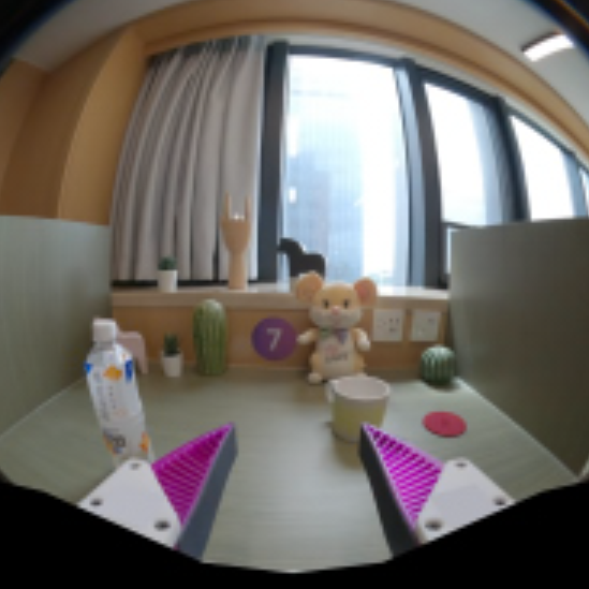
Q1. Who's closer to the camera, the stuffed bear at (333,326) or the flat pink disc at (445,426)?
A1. the flat pink disc

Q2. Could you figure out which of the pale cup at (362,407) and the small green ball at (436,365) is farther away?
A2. the small green ball

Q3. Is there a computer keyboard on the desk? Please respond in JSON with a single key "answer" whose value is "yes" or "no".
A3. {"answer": "no"}

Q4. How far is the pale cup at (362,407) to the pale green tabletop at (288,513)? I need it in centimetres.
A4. approximately 19.1 centimetres

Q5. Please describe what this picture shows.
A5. The picture shows a two-fingered gripper over a desk holding a bottle, a cup, a plush toy, cactus-like decorations and a flat red disc, with a curtain and large windows behind.

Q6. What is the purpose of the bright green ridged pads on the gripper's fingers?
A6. The ridged pads are magenta, not green; their purpose is not shown.

